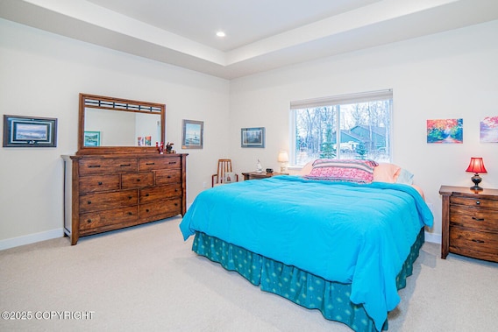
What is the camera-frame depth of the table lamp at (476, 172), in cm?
280.3
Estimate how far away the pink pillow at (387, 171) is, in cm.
333.4
